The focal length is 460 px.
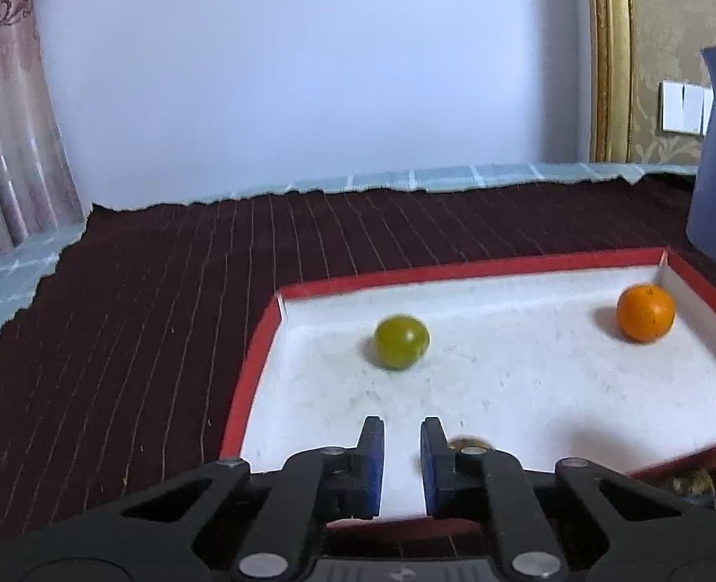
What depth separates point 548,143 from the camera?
835 millimetres

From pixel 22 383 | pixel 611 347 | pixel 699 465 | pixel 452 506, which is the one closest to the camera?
pixel 452 506

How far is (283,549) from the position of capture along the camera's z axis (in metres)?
0.064

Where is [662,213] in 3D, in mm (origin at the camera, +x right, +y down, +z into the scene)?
(355, -97, 460)

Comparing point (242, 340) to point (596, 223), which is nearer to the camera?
point (242, 340)

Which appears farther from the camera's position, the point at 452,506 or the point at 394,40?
the point at 394,40

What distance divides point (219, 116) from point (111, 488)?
0.850 metres

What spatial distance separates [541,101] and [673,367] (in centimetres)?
69.9

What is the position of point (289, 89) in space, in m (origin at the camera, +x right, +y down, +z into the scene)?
(-0.143, -0.402, 0.867)

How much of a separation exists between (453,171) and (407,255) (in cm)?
27.7

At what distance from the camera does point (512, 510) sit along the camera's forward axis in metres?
0.072

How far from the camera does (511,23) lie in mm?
729

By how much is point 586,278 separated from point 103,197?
1127 millimetres

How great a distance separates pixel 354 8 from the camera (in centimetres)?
76.7

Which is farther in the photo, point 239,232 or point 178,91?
point 178,91

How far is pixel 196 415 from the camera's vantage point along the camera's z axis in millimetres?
281

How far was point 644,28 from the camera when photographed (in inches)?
23.17

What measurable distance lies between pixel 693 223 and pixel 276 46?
0.786 m

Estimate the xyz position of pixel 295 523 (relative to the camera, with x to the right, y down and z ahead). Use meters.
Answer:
(-0.011, 0.039, 0.071)

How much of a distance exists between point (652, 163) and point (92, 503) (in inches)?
35.93

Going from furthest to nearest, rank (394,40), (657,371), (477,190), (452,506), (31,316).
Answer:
(394,40) > (477,190) > (31,316) > (657,371) > (452,506)

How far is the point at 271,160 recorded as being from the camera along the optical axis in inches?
37.43

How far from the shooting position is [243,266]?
0.457 m
